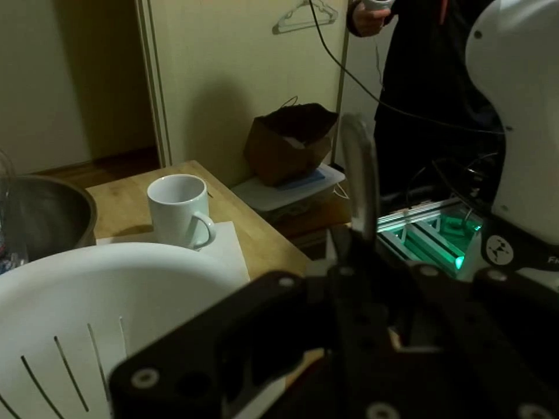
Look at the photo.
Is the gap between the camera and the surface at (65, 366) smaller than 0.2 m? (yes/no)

No.

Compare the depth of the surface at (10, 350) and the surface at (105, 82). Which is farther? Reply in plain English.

Of the pair the surface at (10, 350) and the surface at (105, 82), the one farther out is the surface at (105, 82).

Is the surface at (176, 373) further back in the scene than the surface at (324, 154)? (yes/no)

No.

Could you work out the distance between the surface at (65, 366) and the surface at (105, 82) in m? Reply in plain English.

As the crow flies, the surface at (65, 366) to the surface at (105, 82) is 2.53 m.

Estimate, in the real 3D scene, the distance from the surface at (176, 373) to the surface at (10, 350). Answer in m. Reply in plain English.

The segment joining the surface at (176, 373) and the surface at (10, 350) has a length of 0.34 m.

